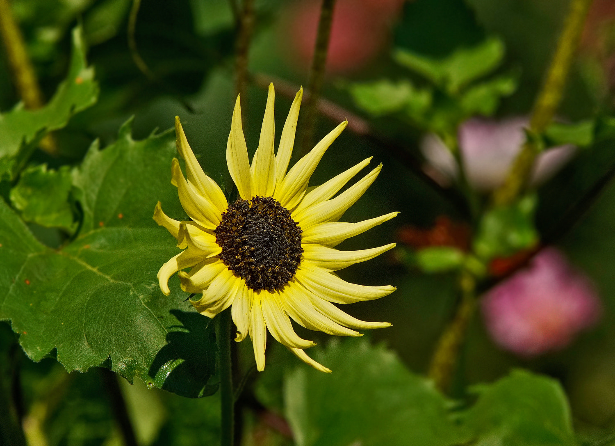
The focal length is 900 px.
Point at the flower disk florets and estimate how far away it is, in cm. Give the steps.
Position in the image: (260, 242)
Endpoints: (238, 199), (282, 285)
Size in pixels = √((282 − 238)² + (285 − 199)²) = 97 px
Real size ≈ 3.0 cm
Depth = focal length × real size ÷ size in pixels = 900 × 3.0 ÷ 97 = 27.8 cm
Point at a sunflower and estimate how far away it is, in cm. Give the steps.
Position in the image: (269, 239)
Endpoints: (178, 118), (328, 371)
Size in pixels = √((328 − 178)² + (371 − 118)²) = 294 px
Real size ≈ 9.0 cm
Depth = focal length × real size ÷ size in pixels = 900 × 9.0 ÷ 294 = 27.6 cm
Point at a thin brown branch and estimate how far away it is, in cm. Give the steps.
Position in the image: (366, 134)
Endpoints: (256, 73), (468, 210)
Size in pixels = √((468 − 256)² + (210 − 73)²) = 252 px
Real size ≈ 11.5 cm
Depth = focal length × real size ÷ size in pixels = 900 × 11.5 ÷ 252 = 41.1 cm
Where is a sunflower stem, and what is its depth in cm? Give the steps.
Position in the image: (226, 378)
Endpoints: (223, 312), (228, 444)
Size in pixels = √((228 − 223)² + (444 − 312)²) = 132 px
Real size ≈ 4.0 cm
Depth = focal length × real size ÷ size in pixels = 900 × 4.0 ÷ 132 = 27.3 cm
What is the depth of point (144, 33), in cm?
44.1
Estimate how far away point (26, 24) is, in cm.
44.5
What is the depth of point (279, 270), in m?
0.281
